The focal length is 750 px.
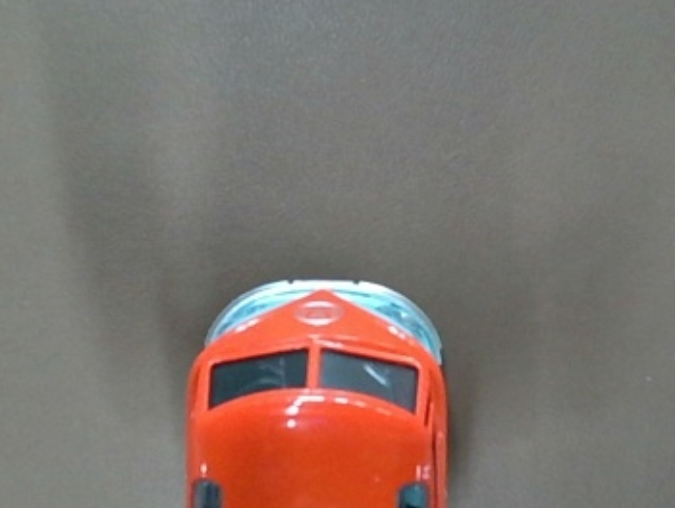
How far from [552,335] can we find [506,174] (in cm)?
3.8

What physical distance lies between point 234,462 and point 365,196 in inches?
2.66

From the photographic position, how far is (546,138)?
0.161 m

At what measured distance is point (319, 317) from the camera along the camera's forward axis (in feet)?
0.442

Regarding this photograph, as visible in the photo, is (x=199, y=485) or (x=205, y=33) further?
(x=205, y=33)

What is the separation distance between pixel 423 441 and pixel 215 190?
2.90 inches

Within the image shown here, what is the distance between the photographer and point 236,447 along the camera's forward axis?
0.397 ft

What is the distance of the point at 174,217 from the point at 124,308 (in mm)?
24

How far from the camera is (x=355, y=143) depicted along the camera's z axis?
163mm

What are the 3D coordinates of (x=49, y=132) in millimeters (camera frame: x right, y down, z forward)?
(-62, -26, 165)

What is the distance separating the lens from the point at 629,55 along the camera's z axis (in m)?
0.159

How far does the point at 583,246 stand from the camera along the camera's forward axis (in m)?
0.164

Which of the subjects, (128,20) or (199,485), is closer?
(199,485)

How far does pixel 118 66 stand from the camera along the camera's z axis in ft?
0.534

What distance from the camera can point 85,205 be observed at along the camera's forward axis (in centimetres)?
16.6

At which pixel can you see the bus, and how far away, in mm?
[315, 485], 120 mm

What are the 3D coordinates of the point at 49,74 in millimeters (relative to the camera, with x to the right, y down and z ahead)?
(-61, -38, 163)
